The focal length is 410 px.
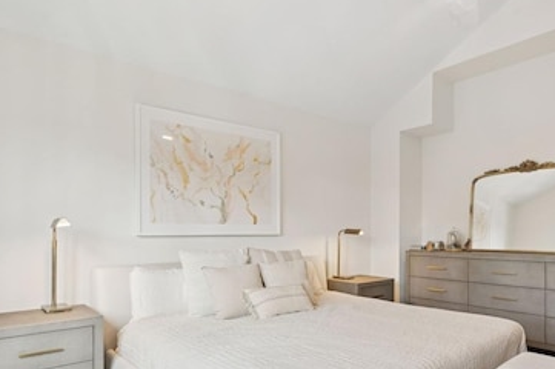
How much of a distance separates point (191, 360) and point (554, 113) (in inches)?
149

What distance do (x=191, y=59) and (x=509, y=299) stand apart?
11.0 feet

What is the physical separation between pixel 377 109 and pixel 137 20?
2597mm

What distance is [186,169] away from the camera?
352cm

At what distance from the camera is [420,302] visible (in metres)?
4.05

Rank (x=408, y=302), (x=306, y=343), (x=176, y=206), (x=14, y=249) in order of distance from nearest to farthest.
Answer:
(x=306, y=343) → (x=14, y=249) → (x=176, y=206) → (x=408, y=302)

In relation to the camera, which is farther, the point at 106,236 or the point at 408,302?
the point at 408,302

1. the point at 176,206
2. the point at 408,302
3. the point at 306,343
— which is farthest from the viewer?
the point at 408,302

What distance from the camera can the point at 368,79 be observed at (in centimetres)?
421

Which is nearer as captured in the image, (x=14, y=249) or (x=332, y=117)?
(x=14, y=249)

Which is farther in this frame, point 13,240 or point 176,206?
point 176,206

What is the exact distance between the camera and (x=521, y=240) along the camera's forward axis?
3707 millimetres

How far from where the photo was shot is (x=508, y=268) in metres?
3.36

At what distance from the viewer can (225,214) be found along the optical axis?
3.69 meters

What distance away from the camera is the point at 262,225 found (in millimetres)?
3899

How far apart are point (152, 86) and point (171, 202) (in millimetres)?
896

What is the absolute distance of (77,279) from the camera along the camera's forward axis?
3.03 m

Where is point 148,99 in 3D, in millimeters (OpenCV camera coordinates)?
(-954, -627, 3442)

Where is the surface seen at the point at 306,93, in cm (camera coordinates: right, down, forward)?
(32, -87, 416)

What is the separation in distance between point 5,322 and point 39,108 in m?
1.38

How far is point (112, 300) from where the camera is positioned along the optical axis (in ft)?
9.67

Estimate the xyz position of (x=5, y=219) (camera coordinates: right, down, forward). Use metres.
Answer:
(-1.67, 0.24, 2.85)

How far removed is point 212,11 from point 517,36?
2583 millimetres
